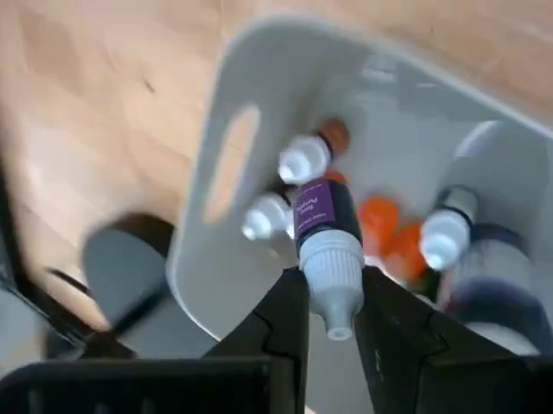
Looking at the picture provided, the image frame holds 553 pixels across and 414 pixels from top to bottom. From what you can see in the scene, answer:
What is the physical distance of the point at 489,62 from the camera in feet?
0.45

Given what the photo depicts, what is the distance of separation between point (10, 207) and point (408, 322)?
1.529ft

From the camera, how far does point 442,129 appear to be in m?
0.15

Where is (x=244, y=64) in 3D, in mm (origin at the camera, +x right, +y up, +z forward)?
(-10, 43, 115)

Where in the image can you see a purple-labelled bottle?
(319, 213)

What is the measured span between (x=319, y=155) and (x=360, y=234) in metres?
0.06

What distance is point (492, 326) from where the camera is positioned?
0.11 metres

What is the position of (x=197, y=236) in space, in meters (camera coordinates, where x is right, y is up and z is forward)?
(-0.035, -0.013, 0.166)

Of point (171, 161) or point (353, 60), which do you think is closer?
point (353, 60)

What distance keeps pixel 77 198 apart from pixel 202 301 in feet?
0.73

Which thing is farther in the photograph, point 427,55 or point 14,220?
point 14,220

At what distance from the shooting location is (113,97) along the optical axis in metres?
0.25

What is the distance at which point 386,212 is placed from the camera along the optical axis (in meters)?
0.18

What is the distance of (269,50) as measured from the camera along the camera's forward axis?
119 millimetres

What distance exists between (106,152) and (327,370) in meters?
0.22

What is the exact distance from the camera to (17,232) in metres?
0.43

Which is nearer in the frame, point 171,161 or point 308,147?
point 308,147

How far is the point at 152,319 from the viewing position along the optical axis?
0.996 feet
